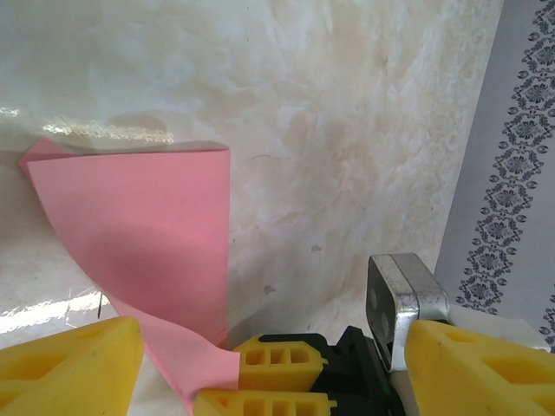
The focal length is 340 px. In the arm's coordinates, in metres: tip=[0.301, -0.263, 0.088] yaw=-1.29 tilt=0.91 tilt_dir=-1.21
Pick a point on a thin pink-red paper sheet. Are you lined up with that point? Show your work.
Thin pink-red paper sheet: at (141, 218)
Where the gripper would land, going straight down: (129, 252)
Gap right in the image ≈ 0.008 m
Gap up in the image ≈ 0.012 m
Image right, in the arm's axes = (cos(yaw), sin(yaw)) = (cos(-1.29), sin(-1.29)) = (0.277, -0.961)
Image up, in the arm's axes = (-sin(yaw), cos(yaw)) = (0.961, 0.277)
Move = gap right · image right + gap up · image up = 0.008 · (0.277, -0.961) + 0.012 · (0.961, 0.277) = (0.014, -0.004) m
Target = tip + move = (0.301, -0.263) + (0.014, -0.004) = (0.315, -0.267) m
Length of the move = √(0.014² + (-0.004)²) = 0.015 m
Lined up (within 0.02 m)? 0.015 < 0.02, so yes
